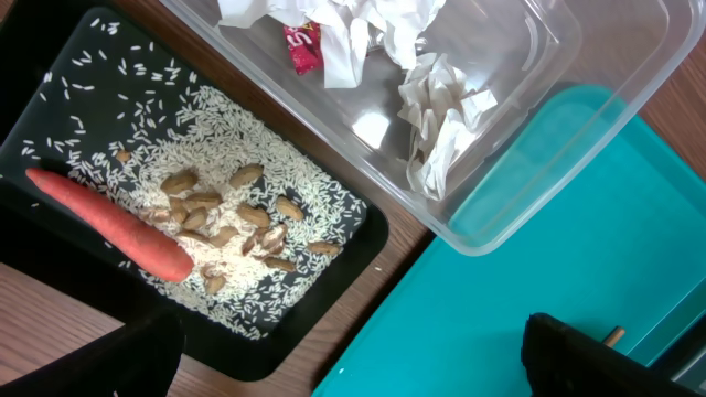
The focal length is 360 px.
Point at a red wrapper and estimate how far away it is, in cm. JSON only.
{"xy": [302, 46], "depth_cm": 22.6}
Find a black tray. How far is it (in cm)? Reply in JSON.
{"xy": [364, 238], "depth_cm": 30.5}
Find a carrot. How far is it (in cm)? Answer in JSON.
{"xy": [110, 224], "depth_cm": 26.3}
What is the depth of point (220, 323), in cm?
31.9
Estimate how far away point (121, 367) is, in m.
0.071
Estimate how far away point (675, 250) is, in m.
0.362
